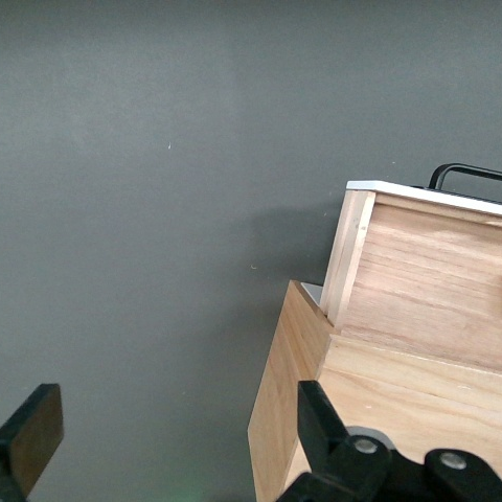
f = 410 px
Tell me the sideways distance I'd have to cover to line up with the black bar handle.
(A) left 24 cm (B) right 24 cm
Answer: B
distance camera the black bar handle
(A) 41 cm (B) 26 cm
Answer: A
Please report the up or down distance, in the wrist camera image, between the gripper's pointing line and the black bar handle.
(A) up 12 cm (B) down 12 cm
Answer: A
